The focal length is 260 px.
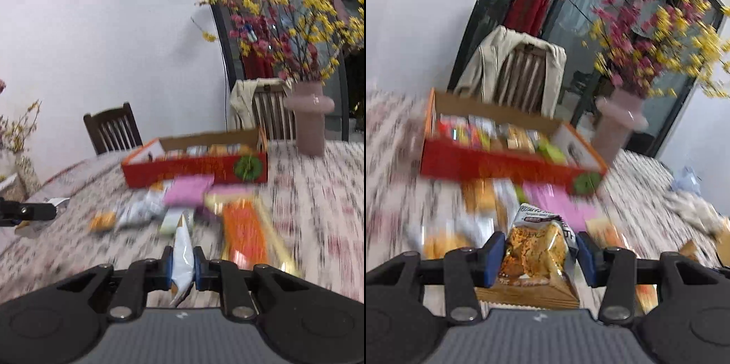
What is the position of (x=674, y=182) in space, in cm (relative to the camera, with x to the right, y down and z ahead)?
(38.3, 0.3, 72.8)

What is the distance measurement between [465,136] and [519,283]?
1.215 ft

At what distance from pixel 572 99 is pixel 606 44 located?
1945 mm

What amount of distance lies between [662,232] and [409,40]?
1830 millimetres

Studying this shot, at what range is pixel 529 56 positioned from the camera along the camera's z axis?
49.92 inches

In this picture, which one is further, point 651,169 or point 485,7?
point 485,7

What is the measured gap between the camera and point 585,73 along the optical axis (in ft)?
7.798

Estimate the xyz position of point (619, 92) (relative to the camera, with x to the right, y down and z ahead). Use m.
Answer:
(0.183, -0.227, 0.625)

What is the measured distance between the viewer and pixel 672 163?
2.826m

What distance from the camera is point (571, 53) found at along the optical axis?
7.638ft

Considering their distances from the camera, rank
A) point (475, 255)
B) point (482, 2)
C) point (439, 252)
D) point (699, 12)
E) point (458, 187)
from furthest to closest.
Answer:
point (482, 2), point (699, 12), point (458, 187), point (439, 252), point (475, 255)

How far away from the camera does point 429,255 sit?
239 mm

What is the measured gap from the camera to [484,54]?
3.656 ft

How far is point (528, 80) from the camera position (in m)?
1.334

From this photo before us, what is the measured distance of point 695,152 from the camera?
273.6 cm

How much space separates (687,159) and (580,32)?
1868mm

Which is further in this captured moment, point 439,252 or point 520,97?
point 520,97

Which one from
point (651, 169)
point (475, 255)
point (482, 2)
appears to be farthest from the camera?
point (482, 2)

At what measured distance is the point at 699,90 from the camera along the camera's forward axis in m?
2.430

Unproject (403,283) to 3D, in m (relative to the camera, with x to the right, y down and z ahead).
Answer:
(-0.045, 0.032, 0.069)

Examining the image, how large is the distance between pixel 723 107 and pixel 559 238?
3230mm

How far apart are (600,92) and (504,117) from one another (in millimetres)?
3732

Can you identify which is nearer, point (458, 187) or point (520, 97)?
point (458, 187)
